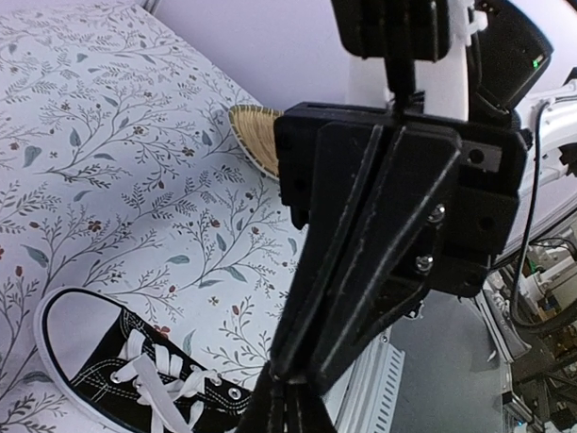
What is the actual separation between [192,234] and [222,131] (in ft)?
0.692

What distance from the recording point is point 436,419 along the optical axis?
0.388 metres

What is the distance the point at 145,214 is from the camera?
1.058 ft

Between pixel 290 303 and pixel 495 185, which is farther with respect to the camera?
pixel 495 185

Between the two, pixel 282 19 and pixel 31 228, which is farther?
pixel 282 19

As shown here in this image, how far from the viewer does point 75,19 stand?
1.410 ft

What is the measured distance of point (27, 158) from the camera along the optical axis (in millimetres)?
260

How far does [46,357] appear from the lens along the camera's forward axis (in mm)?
166

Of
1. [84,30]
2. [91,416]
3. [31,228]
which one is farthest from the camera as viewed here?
[84,30]

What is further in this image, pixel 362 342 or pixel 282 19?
pixel 282 19

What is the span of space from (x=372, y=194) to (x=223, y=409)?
20.6 cm

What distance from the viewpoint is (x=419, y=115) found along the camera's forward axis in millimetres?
108

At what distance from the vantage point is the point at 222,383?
212 mm

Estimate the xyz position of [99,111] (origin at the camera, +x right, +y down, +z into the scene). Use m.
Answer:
(-0.249, -0.137, 0.358)

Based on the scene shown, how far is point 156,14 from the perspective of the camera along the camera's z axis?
0.652m

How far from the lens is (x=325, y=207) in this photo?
0.086 m

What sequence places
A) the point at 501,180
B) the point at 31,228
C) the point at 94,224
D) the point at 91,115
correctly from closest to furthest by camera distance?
the point at 501,180 < the point at 31,228 < the point at 94,224 < the point at 91,115

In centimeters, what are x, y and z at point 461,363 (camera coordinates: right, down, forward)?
(33.3, 28.4, 51.5)

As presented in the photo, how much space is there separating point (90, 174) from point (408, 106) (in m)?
0.324

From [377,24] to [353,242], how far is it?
63 mm

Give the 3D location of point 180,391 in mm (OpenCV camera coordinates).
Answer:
(-76, 124, 197)

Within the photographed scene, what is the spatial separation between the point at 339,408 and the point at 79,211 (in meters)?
0.349

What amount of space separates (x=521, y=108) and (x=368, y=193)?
0.243 meters
